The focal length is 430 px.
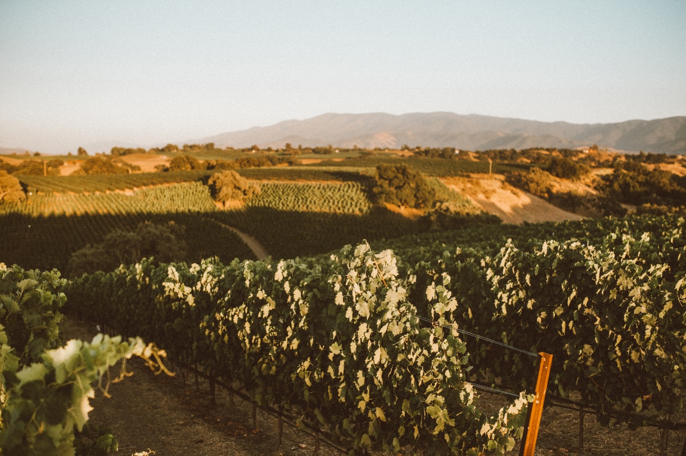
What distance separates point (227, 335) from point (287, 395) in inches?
86.5

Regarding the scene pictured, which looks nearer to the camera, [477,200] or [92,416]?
[92,416]

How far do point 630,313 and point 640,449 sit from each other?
2.84m

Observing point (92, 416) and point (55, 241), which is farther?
point (55, 241)

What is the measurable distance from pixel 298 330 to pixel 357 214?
175 ft

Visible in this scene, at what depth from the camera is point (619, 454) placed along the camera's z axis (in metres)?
8.25

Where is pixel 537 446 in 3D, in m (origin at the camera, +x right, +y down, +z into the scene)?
(3.97, 4.45, 8.76)

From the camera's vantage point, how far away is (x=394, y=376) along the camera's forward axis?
6.53 m

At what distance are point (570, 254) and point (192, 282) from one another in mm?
9431

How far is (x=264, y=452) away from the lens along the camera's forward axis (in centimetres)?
886

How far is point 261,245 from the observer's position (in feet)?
165

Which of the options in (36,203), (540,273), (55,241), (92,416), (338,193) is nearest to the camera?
(540,273)

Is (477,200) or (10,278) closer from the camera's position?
(10,278)

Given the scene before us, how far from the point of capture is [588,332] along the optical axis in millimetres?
8383

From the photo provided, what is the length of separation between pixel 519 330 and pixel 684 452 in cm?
327

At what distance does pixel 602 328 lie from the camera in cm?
809

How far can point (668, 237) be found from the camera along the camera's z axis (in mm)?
15422

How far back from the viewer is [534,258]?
378 inches

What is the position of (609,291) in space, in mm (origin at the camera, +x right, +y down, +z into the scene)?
(5037, 1197, 8117)

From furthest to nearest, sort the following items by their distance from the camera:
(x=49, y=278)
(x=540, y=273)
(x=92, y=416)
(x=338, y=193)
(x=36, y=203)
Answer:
(x=338, y=193), (x=36, y=203), (x=92, y=416), (x=540, y=273), (x=49, y=278)

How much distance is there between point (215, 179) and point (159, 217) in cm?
1356

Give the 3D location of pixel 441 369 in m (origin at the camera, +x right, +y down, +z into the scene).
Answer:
(1.44, 2.06, 6.27)

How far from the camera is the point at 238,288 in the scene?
9.85 meters
